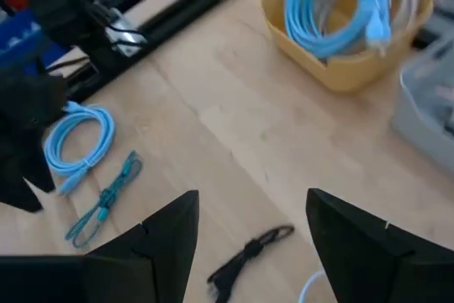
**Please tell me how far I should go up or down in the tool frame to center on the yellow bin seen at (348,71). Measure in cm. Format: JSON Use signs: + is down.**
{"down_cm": -3.2}

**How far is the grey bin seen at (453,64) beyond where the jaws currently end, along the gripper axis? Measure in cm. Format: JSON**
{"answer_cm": 24.3}

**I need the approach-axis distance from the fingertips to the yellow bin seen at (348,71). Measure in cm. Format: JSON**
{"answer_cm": 25.6}

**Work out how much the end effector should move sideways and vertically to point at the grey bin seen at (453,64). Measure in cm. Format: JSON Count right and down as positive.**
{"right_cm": 26.0, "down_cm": -4.2}

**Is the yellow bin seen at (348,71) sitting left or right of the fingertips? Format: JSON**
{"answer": "right"}

